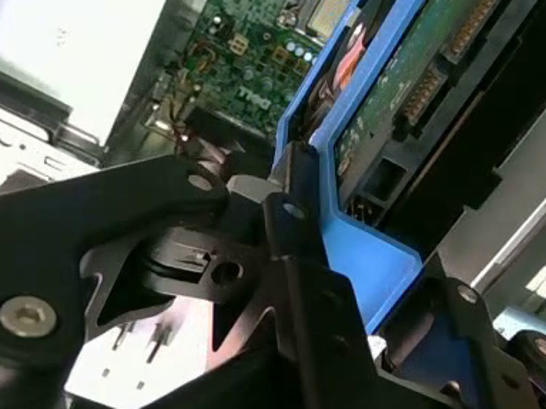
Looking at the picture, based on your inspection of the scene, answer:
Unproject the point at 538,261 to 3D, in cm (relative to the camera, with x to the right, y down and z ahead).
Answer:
(15.9, 3.4, 32.6)

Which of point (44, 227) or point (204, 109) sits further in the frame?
point (204, 109)

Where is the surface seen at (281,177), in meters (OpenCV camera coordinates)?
(0.002, -0.007, 0.144)

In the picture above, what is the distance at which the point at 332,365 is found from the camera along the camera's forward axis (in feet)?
0.251

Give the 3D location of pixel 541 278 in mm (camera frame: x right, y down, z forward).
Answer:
(266, 73, 538)

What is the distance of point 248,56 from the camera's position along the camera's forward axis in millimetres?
435

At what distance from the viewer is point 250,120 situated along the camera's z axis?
457 mm

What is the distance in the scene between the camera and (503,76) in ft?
0.379

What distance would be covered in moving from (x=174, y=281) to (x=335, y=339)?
1.60 inches

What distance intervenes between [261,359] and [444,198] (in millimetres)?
66

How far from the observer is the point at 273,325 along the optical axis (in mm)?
91

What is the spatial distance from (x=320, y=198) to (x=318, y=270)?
0.040 meters

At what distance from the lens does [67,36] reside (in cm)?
29.5

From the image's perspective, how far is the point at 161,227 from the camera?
0.100 m

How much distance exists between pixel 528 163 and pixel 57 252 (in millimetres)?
356

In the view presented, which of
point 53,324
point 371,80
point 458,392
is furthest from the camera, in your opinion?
point 371,80

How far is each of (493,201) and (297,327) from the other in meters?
0.345

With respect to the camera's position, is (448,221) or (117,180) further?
(448,221)

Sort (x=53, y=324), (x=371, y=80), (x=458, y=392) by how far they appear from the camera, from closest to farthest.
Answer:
(x=53, y=324) → (x=458, y=392) → (x=371, y=80)

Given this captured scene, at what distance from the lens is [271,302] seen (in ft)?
0.305

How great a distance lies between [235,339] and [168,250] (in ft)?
0.068

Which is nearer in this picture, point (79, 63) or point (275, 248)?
point (275, 248)

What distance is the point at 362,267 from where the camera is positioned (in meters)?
0.127
